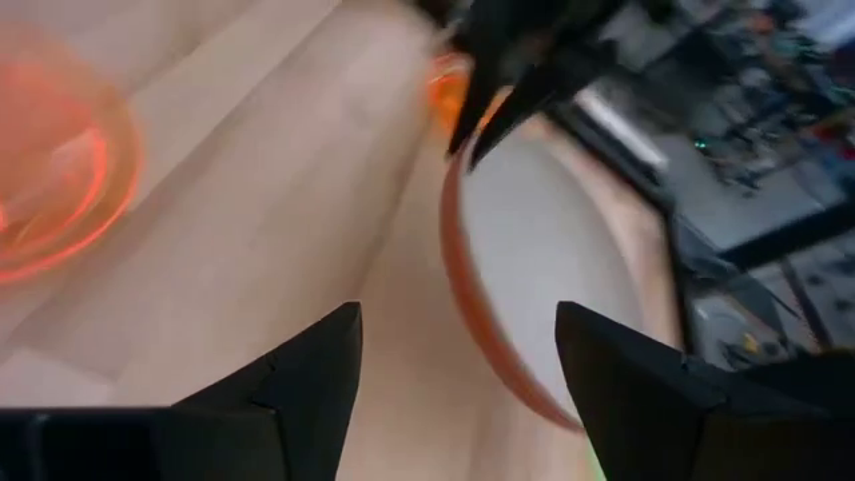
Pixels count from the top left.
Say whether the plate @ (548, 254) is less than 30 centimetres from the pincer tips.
yes

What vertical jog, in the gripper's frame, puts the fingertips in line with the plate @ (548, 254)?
down by 6.1 centimetres

